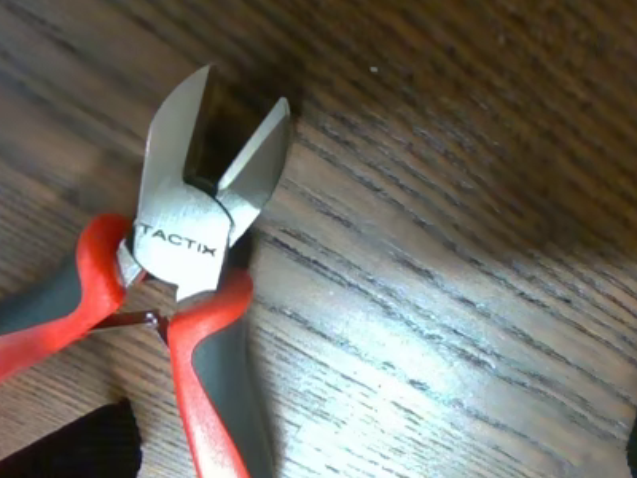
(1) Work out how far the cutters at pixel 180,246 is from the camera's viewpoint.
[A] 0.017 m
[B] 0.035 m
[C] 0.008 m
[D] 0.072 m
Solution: D
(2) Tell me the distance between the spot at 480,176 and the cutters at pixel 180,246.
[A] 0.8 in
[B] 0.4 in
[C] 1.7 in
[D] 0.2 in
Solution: C
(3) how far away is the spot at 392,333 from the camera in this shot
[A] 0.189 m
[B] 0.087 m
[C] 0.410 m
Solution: B
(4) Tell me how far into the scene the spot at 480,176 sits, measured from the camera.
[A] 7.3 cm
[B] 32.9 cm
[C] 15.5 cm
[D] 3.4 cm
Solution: A
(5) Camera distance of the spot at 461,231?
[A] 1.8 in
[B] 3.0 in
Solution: B
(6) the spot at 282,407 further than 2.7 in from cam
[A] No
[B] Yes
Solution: B
